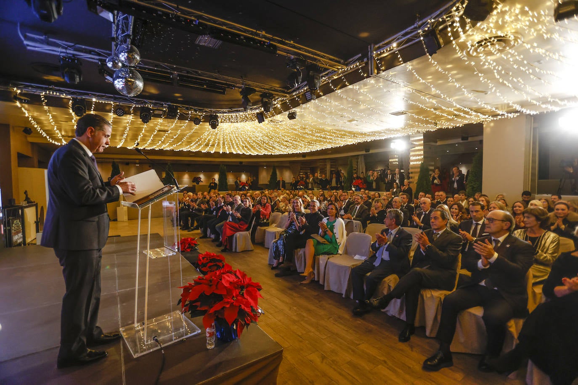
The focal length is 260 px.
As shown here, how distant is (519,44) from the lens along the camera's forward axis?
141 inches

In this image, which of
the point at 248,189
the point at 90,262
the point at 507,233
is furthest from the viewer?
the point at 248,189

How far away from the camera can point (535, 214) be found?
2.80 metres

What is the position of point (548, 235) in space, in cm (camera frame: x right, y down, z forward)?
(261, 43, 265)

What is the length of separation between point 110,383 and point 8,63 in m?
6.09

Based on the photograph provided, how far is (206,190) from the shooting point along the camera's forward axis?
60.6 feet

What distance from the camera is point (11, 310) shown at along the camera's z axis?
251cm

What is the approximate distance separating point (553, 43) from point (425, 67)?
154cm

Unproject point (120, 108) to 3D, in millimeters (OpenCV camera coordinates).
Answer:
(-4053, -2029, 6344)

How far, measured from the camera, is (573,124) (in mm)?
7281

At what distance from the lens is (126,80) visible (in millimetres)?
3812

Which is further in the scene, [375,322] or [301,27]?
[301,27]

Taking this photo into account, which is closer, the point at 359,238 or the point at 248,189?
the point at 359,238

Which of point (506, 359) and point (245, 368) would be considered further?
point (506, 359)

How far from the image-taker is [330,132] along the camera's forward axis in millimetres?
9664

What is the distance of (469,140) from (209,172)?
17650mm

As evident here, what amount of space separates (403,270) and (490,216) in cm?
108

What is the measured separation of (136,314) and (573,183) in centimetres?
1111

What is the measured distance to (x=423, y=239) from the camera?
2.75 metres

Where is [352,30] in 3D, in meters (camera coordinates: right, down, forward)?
(0.88, -2.24, 3.65)

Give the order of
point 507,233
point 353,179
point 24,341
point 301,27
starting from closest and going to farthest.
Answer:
point 24,341
point 507,233
point 301,27
point 353,179

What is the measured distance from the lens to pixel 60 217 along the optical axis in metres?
1.55

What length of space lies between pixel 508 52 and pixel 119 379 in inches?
222
